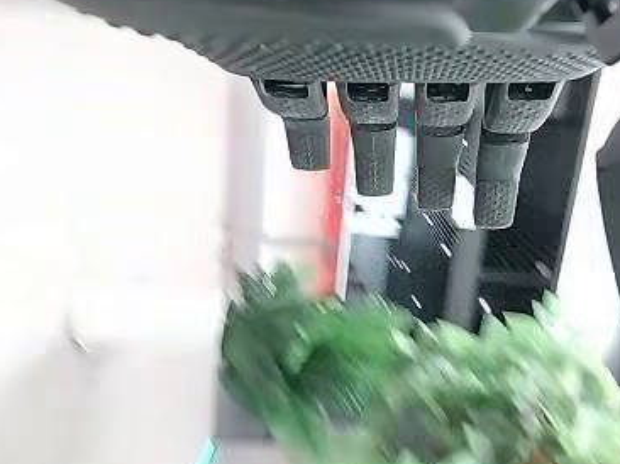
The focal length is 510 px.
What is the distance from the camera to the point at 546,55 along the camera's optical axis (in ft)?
0.228

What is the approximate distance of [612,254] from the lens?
70mm

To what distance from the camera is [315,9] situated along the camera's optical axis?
6.0 centimetres

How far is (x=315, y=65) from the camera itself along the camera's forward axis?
3.34 inches

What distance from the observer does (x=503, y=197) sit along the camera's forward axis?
0.158 m

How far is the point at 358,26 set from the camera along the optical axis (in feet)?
0.204

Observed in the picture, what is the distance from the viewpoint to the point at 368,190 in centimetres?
16.8

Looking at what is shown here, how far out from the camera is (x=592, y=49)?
2.60 inches

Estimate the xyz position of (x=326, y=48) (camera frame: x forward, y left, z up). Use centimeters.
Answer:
(7.4, -0.3, 2.6)

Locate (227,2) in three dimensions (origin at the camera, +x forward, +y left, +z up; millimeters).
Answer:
(61, 9, 26)

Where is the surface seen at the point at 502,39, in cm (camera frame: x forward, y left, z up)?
(6.4, -2.5, 2.5)

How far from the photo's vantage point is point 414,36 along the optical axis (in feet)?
0.209
